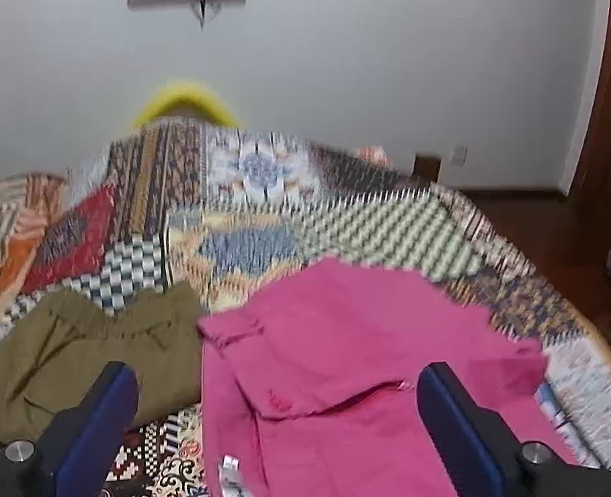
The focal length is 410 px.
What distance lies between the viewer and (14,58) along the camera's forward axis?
1094mm

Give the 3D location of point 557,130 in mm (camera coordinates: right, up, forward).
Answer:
(1420, 662, 1940)

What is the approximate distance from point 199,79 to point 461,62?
1.104 m

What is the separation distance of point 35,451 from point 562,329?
0.524m

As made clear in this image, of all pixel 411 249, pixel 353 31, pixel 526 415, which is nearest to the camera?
pixel 526 415

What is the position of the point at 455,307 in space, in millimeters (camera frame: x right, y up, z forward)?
(180, -69, 470)

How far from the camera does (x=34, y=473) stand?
59 mm

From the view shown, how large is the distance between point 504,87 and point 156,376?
1.961m

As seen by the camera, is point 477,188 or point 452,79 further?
point 477,188

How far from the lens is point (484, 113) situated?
176.7 cm

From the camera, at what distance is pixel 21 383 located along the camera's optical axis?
0.970 ft

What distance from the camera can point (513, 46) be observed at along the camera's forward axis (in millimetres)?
1598

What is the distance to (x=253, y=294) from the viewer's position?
430mm

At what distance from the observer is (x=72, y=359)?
0.349 meters

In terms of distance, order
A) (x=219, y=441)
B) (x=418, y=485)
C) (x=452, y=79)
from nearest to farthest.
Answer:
(x=418, y=485) → (x=219, y=441) → (x=452, y=79)

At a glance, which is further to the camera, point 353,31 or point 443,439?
point 353,31

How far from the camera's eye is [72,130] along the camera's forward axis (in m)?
1.315

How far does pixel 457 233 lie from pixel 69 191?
0.698 meters

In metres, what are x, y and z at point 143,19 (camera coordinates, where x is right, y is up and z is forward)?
(-0.543, 0.795, 1.191)

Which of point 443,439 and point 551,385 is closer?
point 443,439

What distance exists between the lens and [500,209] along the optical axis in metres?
1.977

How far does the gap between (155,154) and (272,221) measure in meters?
0.262

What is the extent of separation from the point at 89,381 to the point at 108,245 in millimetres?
249
